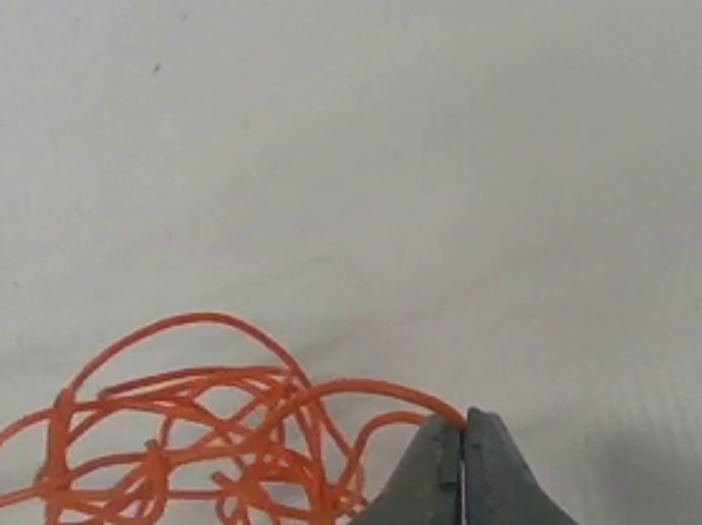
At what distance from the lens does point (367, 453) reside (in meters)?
0.234

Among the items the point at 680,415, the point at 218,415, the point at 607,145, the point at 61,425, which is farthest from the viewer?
the point at 61,425

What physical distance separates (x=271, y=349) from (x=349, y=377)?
0.023 metres

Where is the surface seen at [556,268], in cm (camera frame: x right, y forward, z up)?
(4.8, 22.4, -0.2)

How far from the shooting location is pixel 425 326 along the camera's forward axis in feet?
0.771

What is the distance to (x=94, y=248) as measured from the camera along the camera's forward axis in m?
0.283

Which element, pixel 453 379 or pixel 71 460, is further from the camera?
pixel 71 460

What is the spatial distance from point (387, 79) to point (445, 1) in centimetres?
2.5

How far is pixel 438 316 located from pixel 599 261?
0.041m

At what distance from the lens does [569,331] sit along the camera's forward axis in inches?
8.64

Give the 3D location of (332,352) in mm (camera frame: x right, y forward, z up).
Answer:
(-4, 244, -22)

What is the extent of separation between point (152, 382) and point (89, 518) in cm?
3.9

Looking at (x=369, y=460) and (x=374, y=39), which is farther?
(x=374, y=39)

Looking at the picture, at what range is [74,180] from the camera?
0.959 ft

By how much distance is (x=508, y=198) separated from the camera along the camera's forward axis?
0.233m

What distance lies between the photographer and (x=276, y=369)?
249 mm

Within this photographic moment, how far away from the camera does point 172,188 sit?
0.907 feet

